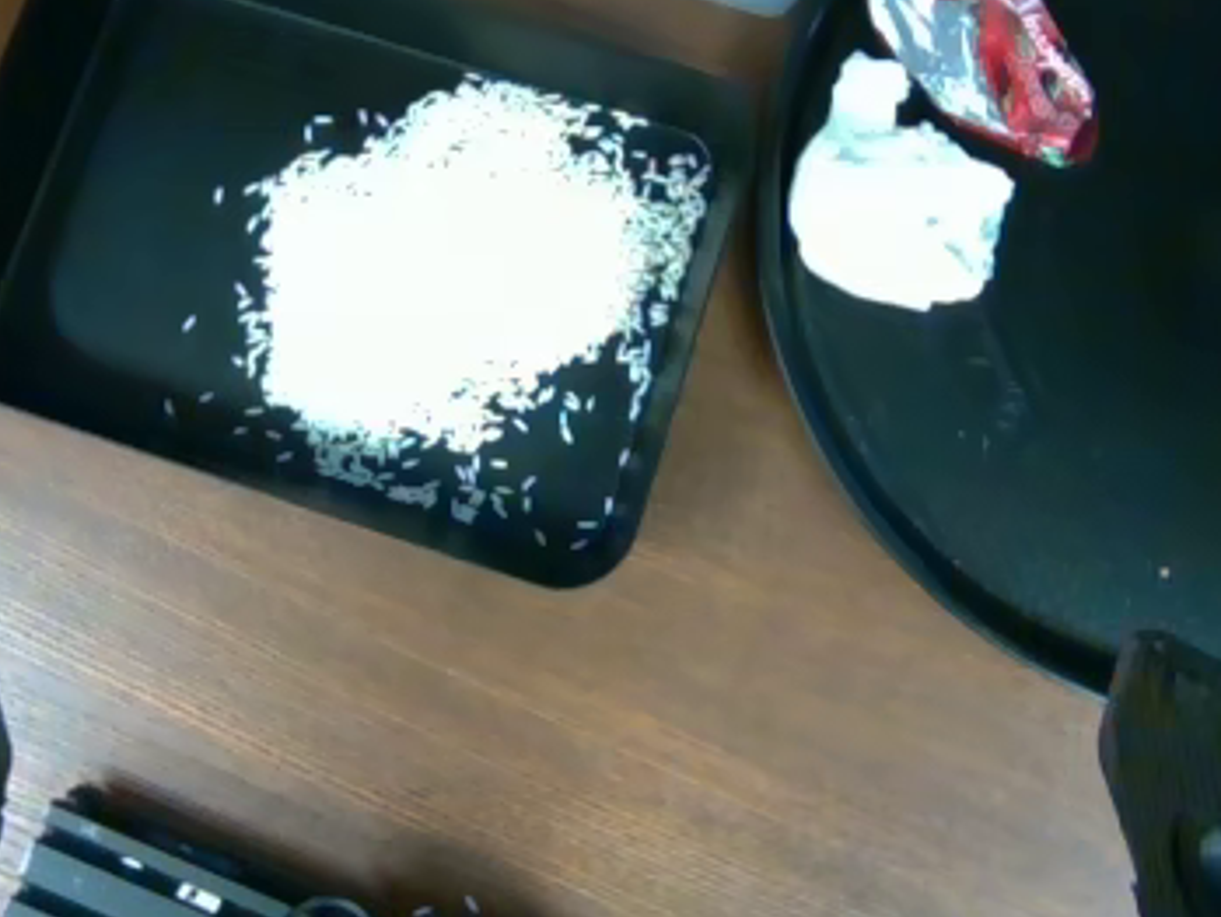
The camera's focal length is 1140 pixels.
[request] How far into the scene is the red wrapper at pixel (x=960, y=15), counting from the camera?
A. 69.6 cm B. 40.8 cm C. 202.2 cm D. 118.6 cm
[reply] B. 40.8 cm
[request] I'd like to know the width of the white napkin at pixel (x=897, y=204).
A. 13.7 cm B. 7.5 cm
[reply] B. 7.5 cm
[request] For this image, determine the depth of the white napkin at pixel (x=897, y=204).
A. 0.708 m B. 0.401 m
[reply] B. 0.401 m
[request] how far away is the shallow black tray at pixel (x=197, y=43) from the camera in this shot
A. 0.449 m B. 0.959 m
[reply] A. 0.449 m
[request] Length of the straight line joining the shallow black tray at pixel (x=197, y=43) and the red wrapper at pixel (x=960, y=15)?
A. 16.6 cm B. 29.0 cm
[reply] B. 29.0 cm
